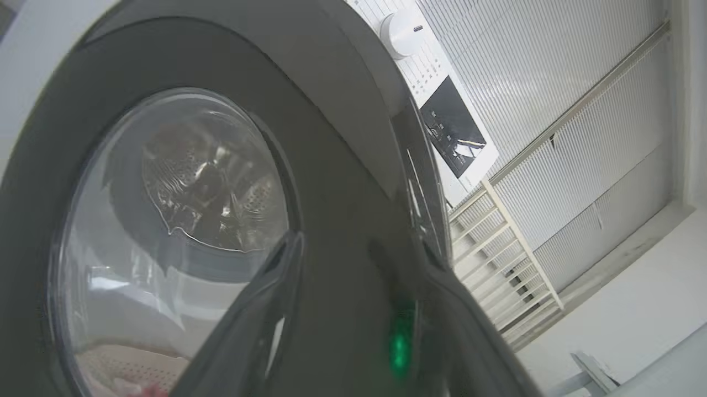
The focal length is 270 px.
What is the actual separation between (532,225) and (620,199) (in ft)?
2.72

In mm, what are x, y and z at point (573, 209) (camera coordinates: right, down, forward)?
(1655, 129, 1992)

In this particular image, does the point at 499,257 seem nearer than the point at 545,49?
No

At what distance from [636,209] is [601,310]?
2.933ft

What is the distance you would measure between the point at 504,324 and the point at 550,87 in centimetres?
193.2

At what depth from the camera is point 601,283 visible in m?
2.21

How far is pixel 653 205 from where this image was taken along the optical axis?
7.157 ft

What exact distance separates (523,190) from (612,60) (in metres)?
0.90

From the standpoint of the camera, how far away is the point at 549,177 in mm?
1799

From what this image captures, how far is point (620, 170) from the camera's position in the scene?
1.91 metres

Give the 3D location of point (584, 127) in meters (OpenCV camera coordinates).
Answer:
(1.472, -0.419, 1.679)

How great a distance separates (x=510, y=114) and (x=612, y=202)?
1367 millimetres

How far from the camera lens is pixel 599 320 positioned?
6.839ft

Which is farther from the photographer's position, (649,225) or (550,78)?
(649,225)

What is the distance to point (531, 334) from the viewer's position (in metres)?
2.36

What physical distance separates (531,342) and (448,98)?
2.78 meters

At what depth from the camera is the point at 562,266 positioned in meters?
2.25

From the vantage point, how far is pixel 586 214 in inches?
80.49

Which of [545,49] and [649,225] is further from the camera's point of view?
[649,225]

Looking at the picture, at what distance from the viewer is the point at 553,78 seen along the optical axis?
4.842 feet

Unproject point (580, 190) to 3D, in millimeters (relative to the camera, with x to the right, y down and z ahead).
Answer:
(1647, -16, 1921)
